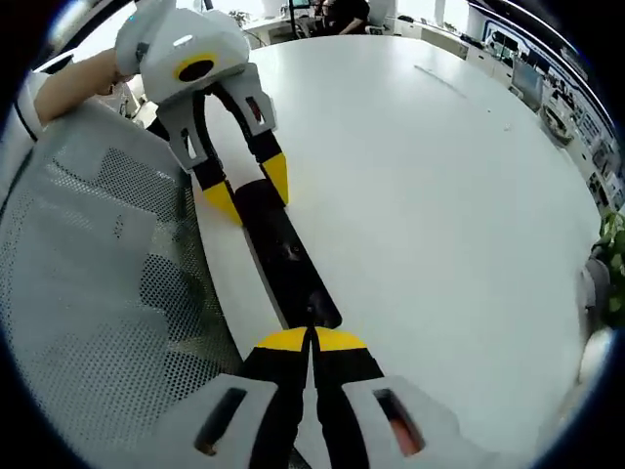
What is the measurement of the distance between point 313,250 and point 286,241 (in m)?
0.024

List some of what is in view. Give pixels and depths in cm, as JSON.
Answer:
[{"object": "remote", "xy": [283, 254], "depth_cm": 16.1}]

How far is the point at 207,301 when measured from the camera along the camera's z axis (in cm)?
17.1

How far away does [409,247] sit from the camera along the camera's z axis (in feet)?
0.540

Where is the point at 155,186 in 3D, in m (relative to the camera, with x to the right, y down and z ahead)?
(-0.191, -0.060, 0.198)

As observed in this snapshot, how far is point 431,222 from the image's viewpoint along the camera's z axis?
17.2 centimetres

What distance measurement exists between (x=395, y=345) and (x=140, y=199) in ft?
0.959

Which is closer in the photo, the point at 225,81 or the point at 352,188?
the point at 225,81

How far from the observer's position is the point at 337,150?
220 mm

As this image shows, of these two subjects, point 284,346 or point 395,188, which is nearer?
point 284,346

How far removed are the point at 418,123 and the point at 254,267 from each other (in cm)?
28.6

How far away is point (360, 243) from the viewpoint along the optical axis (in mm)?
171

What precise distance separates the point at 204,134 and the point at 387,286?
0.644 ft

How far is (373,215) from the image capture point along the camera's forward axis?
18.1 cm

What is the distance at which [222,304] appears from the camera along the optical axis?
0.515ft

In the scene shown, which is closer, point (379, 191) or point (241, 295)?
point (241, 295)

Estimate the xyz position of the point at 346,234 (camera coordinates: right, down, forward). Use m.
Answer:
(0.031, 0.000, 0.176)

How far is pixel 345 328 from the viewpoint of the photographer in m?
0.143
